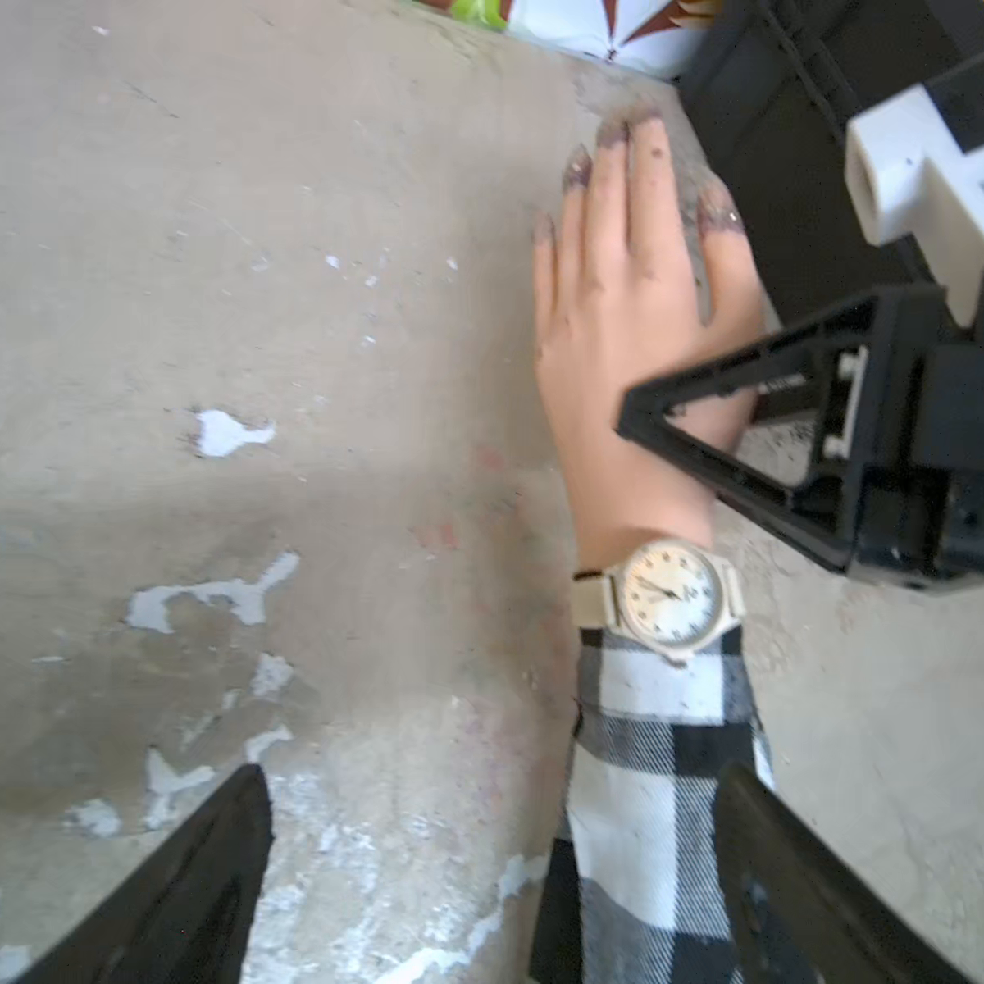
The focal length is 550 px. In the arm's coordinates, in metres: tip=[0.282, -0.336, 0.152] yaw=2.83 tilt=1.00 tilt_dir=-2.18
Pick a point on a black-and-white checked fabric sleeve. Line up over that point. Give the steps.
Black-and-white checked fabric sleeve: pixel (662, 766)
Spot straight below the gripper: (348, 789)
Gap right in the image ~ 0.076 m
Gap up in the image ~ 0.006 m
Image right, in the arm's axes = (cos(yaw), sin(yaw)) = (cos(2.83), sin(2.83)) = (-0.952, 0.307)
Image up, in the arm's axes = (-sin(yaw), cos(yaw)) = (-0.307, -0.952)
Move = gap right * image right + gap up * image up = 0.076 * (-0.952, 0.307) + 0.006 * (-0.307, -0.952) = (-0.074, 0.018) m
Target = tip + move = (0.282, -0.336) + (-0.074, 0.018) = (0.208, -0.318) m
Length of the move = sqrt((-0.074)**2 + 0.018**2) = 0.076 m
Lined up already (within 0.02 m)? 0.076 >= 0.02, so no
